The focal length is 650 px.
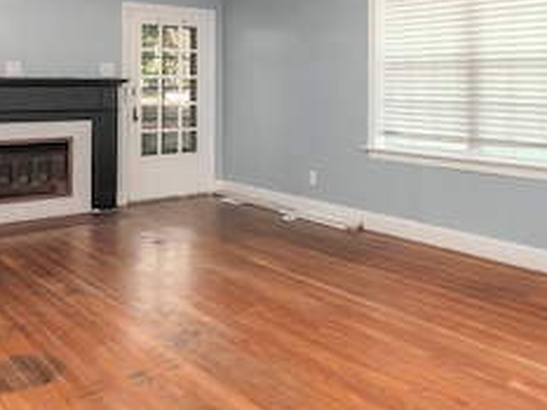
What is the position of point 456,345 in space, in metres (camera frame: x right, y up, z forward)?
(0.87, -0.64, 3.05)

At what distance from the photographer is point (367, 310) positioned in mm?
3557

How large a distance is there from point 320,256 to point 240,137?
8.97 feet

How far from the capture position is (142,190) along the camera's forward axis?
22.9 feet

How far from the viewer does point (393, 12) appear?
5.09 meters

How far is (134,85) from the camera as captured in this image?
22.2 ft

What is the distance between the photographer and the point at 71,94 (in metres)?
6.21

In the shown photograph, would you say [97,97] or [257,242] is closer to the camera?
[257,242]

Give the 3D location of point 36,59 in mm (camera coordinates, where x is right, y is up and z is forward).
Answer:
(-2152, 1388, 6213)

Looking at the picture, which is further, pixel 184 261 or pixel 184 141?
pixel 184 141

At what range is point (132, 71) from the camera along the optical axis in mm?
6746

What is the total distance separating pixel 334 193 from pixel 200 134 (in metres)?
2.07

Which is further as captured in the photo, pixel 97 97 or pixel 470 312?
pixel 97 97

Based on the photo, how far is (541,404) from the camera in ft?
8.10

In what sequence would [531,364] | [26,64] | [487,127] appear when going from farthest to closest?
[26,64]
[487,127]
[531,364]

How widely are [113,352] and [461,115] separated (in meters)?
2.89

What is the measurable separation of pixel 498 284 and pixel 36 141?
4280mm

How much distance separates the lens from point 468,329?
3235 mm

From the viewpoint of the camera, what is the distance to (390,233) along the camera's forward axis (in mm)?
5262

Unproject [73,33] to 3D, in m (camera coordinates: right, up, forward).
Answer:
(-1.87, 1.67, 6.33)

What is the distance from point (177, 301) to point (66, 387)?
3.41 ft

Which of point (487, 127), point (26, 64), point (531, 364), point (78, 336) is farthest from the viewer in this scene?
point (26, 64)

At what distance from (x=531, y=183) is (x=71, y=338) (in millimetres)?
2859
